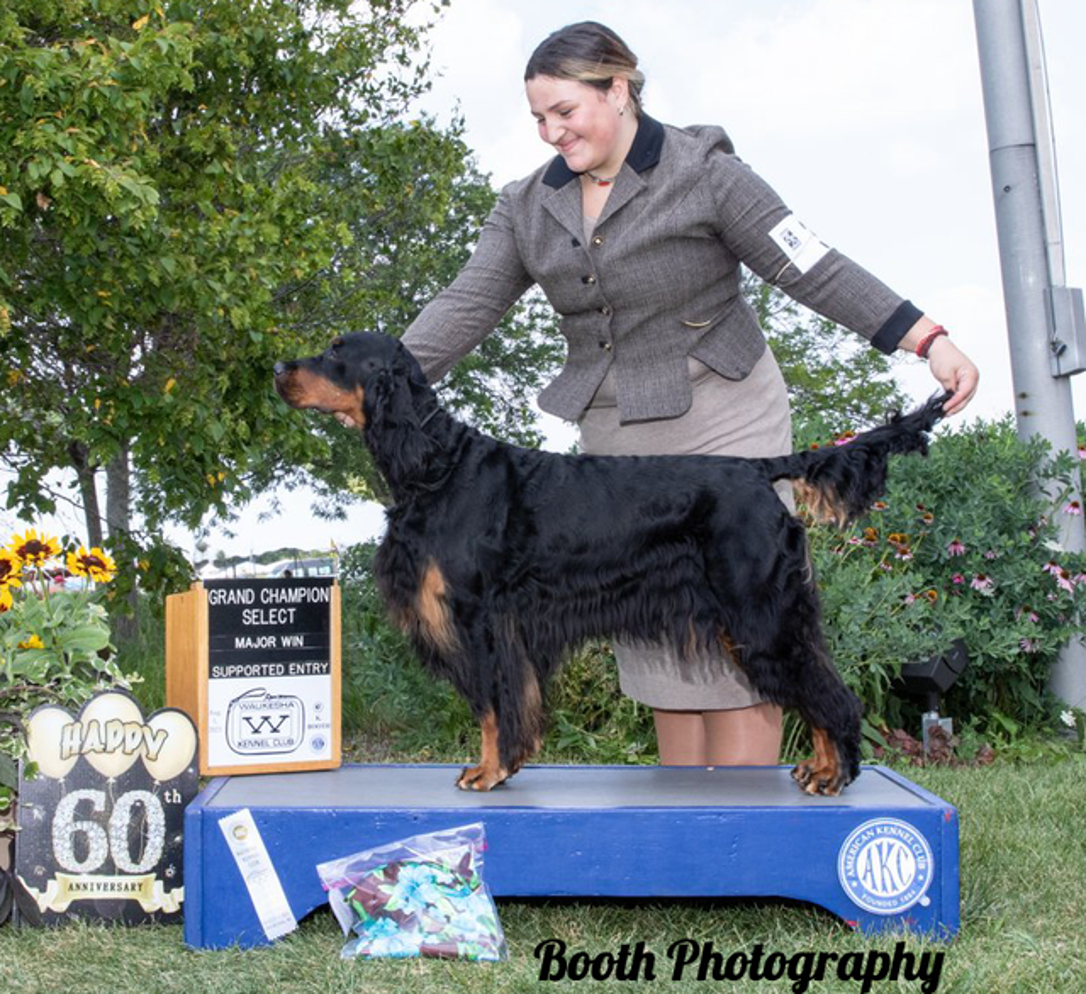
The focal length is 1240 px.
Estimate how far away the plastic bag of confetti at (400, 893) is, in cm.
256.1
